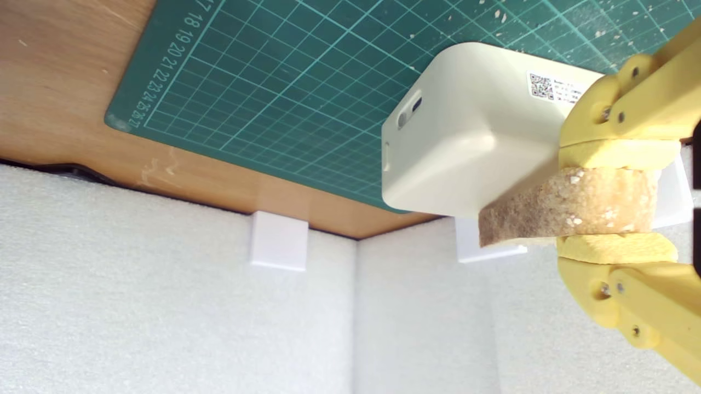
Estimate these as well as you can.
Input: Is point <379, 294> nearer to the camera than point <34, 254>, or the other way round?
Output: point <34, 254>
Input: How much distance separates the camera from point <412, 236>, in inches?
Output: approx. 20.7 inches
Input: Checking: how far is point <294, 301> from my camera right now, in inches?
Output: approx. 20.7 inches
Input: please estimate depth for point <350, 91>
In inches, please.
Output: approx. 10.6 inches
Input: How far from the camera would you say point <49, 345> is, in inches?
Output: approx. 14.5 inches
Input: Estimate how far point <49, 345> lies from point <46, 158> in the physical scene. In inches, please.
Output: approx. 6.8 inches
